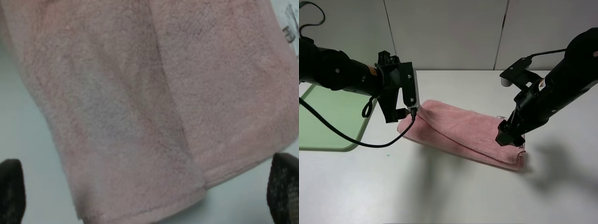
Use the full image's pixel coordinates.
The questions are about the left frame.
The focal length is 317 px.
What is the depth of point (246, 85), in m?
0.210
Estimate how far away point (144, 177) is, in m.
0.182
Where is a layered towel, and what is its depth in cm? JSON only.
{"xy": [151, 87], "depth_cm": 19.6}
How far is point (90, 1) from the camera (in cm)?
18.3
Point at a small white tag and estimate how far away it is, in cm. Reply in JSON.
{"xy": [293, 29], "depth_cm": 21.0}
